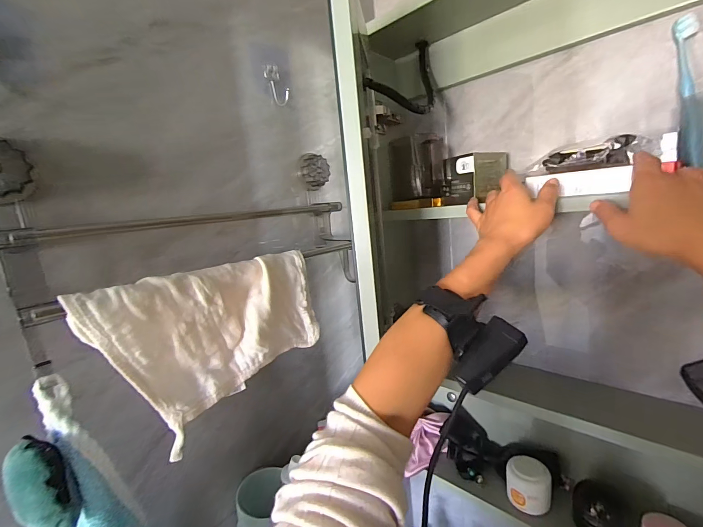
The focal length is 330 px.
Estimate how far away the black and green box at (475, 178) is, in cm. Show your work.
Endpoints: (443, 168), (508, 168)
Physical span ≈ 9.9 cm
Span in the image = 508 - 443 = 65 px
Depth = focal length · physical span / span in the image = 330 · 9.9 / 65 = 50.3 cm
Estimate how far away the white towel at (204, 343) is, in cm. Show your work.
Endpoints: (68, 327), (307, 278)
Physical span ≈ 23.6 cm
Span in the image = √((307 - 68)² + (327 - 278)²) = 244 px
Depth = focal length · physical span / span in the image = 330 · 23.6 / 244 = 31.9 cm
